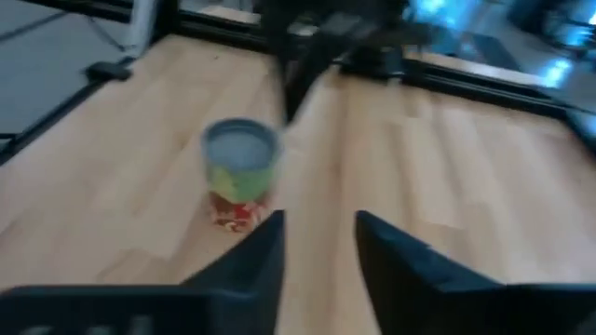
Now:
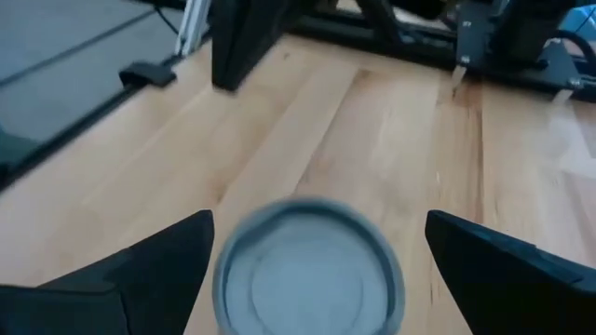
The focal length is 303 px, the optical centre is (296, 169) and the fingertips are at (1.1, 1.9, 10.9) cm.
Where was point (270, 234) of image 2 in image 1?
[223, 134]
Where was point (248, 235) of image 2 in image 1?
[213, 130]
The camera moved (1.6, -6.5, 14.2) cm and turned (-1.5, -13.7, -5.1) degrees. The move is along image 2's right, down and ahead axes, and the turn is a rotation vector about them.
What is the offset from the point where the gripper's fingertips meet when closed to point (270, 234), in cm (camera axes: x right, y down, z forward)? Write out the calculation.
In image 1: (223, 134)
Lens distortion: small
With the camera's turn undone = (223, 134) rotated by (1.5, 13.7, 5.1) degrees = (300, 124)
Parallax in y = 124 - 234 = -110 px
Pixels from centre = 124 - 169 = -45 px
Depth = (focal length * move down - pixels from centre * move ahead) / parallax = (303 * (-6.5) - (-45) * 14.2) / (-110) = (-1969.5 - (-639)) / (-110) = -1330.5 / (-110) = 12.1 cm
Right of the camera = (x - centre x) * depth / focal length = (270 - 296) * 12.1 / 303 = -1.0 cm
Down from the camera = (y - centre y) * depth / focal length = (234 - 169) * 12.1 / 303 = 2.6 cm
Offset = (right, down, depth) - fingertips = (-1.0, 2.6, 12.1) - (1.1, 1.9, 10.9) = (-2.1, 0.7, 1.2) cm
Between the fingers? maybe
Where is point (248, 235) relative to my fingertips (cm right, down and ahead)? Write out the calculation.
In image 1: (213, 130)
Lens distortion: small
With the camera's turn undone = (213, 130) rotated by (1.5, 13.7, 5.1) degrees = (291, 119)
Parallax in y = 119 - 235 = -116 px
Pixels from centre = 119 - 169 = -50 px
Depth = (focal length * move down - pixels from centre * move ahead) / parallax = (303 * (-6.5) - (-50) * 14.2) / (-116) = (-1969.5 - (-710)) / (-116) = -1259.5 / (-116) = 10.9 cm
Right of the camera = (x - centre x) * depth / focal length = (248 - 296) * 10.9 / 303 = -1.7 cm
Down from the camera = (y - centre y) * depth / focal length = (235 - 169) * 10.9 / 303 = 2.4 cm
Offset = (right, down, depth) - fingertips = (-1.7, 2.4, 10.9) - (1.1, 1.9, 10.9) = (-2.8, 0.5, 0.0) cm
Between the fingers? maybe
